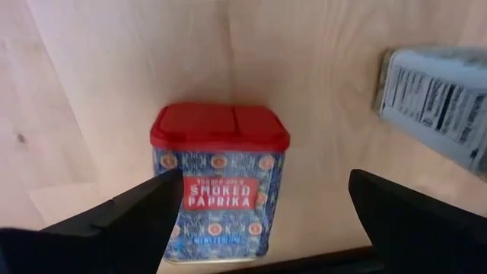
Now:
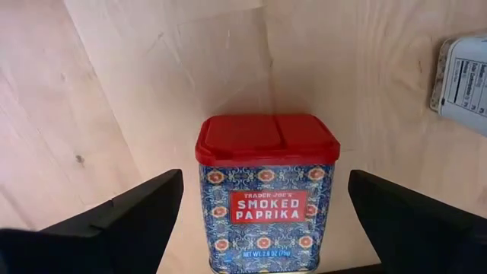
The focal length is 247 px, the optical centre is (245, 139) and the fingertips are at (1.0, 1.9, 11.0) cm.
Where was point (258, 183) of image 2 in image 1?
[211, 169]
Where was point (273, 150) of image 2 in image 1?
[227, 137]
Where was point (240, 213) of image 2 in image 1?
[193, 199]
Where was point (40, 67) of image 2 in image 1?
out of view
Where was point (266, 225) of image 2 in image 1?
[218, 212]
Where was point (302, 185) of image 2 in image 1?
[253, 173]
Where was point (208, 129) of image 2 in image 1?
[164, 114]
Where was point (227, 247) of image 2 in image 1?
[179, 233]
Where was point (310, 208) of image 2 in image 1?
[260, 196]
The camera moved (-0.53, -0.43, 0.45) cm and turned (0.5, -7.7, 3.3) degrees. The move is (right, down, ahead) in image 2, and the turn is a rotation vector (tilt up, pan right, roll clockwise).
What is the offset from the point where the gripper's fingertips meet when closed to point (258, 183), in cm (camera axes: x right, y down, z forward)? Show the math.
Match in image 1: (211, 169)
Lens distortion: small
Corrected for the turn = (211, 169) rotated by (-0.5, 7.7, -3.3) degrees = (246, 172)
Parallax in x = 246 - 258 = -12 px
Pixels from centre = 246 - 245 = 1 px
Depth = (focal length * move right - pixels from centre * move ahead) / parallax = (247 * (-0.53) - 1 * 0.45) / (-12) = (-130.91 - 0.45) / (-12) = -131.36 / (-12) = 10.9 cm
Right of the camera = (x - centre x) * depth / focal length = (258 - 245) * 10.9 / 247 = 0.6 cm
Down from the camera = (y - centre y) * depth / focal length = (183 - 139) * 10.9 / 247 = 1.9 cm
From the fingertips = (right, down, depth) - fingertips = (0.6, 1.9, 10.9) - (1.0, 1.9, 11.0) = (-0.4, 0.0, -0.1) cm
Would closing now pinch that exact spot? yes
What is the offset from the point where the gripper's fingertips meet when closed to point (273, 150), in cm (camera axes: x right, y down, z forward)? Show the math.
Match in image 1: (227, 137)
Lens distortion: small
Corrected for the turn = (227, 137) rotated by (-0.5, 7.7, -3.3) degrees = (260, 139)
Parallax in x = 260 - 273 = -13 px
Pixels from centre = 260 - 245 = 15 px
Depth = (focal length * move right - pixels from centre * move ahead) / parallax = (247 * (-0.53) - 15 * 0.45) / (-13) = (-130.91 - 6.75) / (-13) = -137.66 / (-13) = 10.6 cm
Right of the camera = (x - centre x) * depth / focal length = (273 - 245) * 10.6 / 247 = 1.2 cm
Down from the camera = (y - centre y) * depth / focal length = (150 - 139) * 10.6 / 247 = 0.5 cm
From the fingertips = (right, down, depth) - fingertips = (1.2, 0.5, 10.6) - (1.0, 1.9, 11.0) = (0.2, -1.4, -0.4) cm
Would closing now pinch that exact spot? maybe
